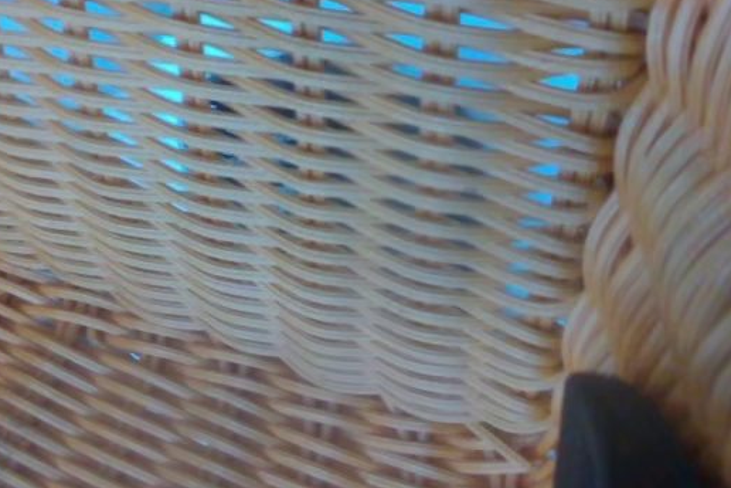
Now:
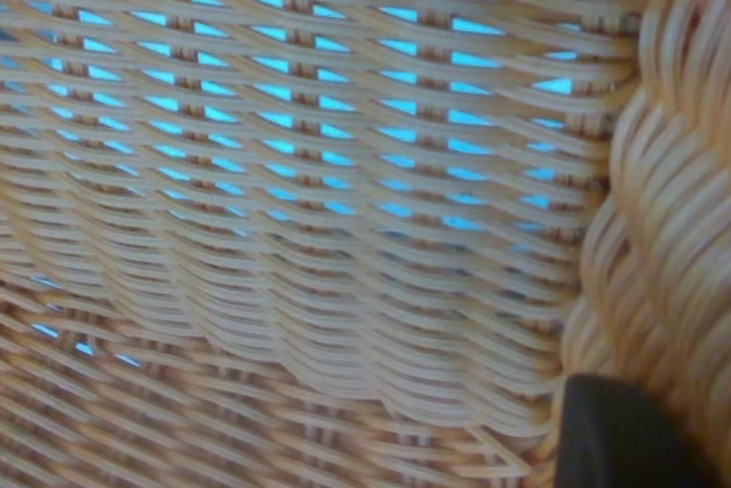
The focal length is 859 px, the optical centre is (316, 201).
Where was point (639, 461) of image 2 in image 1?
on the gripper
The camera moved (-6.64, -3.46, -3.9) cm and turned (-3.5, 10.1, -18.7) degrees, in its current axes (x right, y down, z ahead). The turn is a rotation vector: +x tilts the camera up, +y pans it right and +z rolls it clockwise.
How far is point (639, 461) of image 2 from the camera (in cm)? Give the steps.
In image 1: it moves with the camera, so can't triangulate
Estimated depth ≈ 9.7 cm
